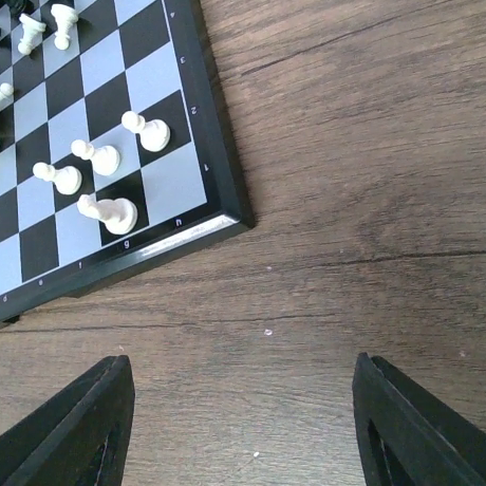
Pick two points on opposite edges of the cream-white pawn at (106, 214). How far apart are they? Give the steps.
True size ≈ 2.6 cm
Endpoints: (80, 213), (136, 217)
Size in the image = √((136 - 80)² + (217 - 213)²) = 56 px
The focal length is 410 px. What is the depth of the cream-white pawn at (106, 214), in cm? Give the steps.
Distance from the camera = focal length · true size / size in the image = 410 · 2.6 / 56 = 19.0 cm
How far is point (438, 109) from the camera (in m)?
0.161
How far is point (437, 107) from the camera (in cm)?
16.2
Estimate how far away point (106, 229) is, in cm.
21.1
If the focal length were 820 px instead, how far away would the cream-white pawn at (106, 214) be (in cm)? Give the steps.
Distance from the camera = focal length · true size / size in the image = 820 · 2.6 / 56 = 38.1 cm
